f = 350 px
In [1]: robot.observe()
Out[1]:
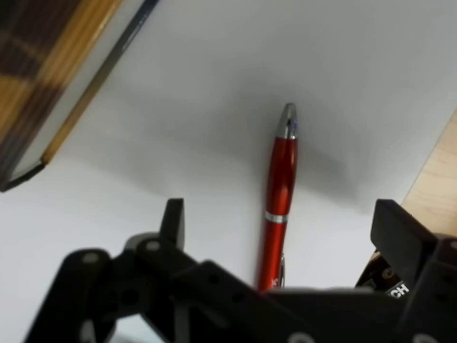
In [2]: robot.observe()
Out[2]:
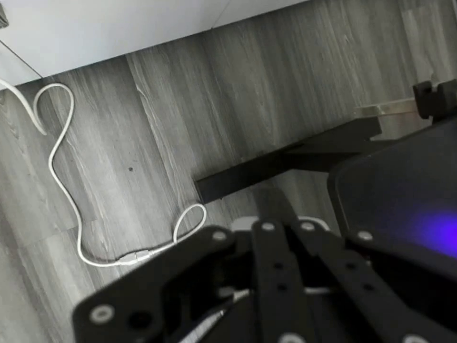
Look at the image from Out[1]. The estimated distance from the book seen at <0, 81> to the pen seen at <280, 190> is 12.6 cm.
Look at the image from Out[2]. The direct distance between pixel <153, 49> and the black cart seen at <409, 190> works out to 82.9 cm.
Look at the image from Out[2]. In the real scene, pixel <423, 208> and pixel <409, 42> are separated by 107.2 cm, point to point.
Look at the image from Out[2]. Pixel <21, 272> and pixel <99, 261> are 21.0 cm apart.
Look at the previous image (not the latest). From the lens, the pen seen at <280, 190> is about 17.0 cm away.
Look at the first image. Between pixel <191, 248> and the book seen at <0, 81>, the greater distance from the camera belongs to pixel <191, 248>.
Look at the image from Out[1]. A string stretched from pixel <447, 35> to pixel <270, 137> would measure 8.6 cm.
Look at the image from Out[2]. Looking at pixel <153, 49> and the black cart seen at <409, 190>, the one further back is pixel <153, 49>.
